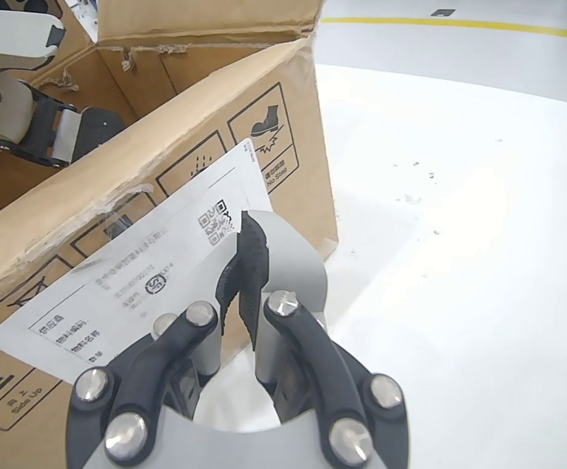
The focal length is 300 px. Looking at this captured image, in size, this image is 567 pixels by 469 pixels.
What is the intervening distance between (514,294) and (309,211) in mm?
145

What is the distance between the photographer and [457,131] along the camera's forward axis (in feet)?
1.016

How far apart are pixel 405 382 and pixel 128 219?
0.592ft

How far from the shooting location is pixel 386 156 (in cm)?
30.9

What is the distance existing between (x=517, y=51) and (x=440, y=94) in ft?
5.433

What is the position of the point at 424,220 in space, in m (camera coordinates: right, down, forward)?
(0.112, -0.010, 0.253)

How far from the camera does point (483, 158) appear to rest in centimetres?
28.2

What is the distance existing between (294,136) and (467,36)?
2089mm

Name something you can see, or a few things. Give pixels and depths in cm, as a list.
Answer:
- table (478, 229): 23.9 cm

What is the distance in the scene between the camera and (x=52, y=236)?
0.301ft

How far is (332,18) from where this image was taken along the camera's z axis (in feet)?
7.524

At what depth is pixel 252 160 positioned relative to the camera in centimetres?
14.1

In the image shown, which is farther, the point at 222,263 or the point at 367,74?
the point at 367,74

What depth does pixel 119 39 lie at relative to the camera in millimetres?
256

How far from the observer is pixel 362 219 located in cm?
26.6

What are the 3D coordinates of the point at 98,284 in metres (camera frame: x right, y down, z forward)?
(-0.075, 0.021, 0.110)

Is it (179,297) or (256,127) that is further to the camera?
(256,127)

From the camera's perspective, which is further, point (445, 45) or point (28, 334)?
point (445, 45)
